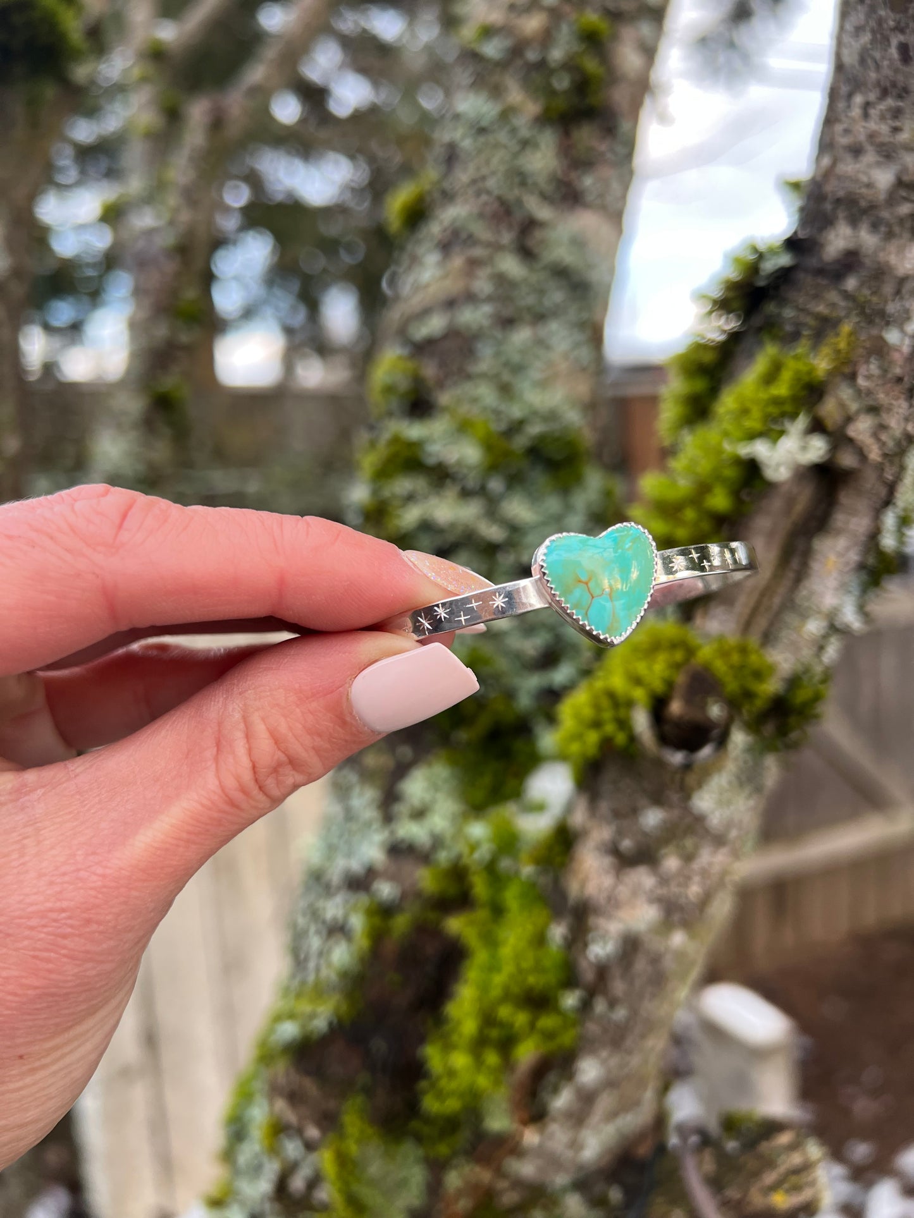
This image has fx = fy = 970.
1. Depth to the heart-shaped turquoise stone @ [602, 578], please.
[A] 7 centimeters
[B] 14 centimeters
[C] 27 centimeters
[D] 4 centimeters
B
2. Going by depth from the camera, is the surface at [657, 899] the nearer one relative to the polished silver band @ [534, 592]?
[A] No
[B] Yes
A
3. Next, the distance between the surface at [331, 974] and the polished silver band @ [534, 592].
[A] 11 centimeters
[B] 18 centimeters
A
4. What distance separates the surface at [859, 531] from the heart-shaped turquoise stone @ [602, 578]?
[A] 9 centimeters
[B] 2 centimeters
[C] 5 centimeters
C
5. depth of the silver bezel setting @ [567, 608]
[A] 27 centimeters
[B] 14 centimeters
B
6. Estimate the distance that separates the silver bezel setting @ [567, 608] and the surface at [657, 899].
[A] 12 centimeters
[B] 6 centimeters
B
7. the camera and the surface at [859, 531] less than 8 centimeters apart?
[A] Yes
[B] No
B
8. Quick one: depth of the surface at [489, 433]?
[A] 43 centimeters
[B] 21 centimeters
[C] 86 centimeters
B
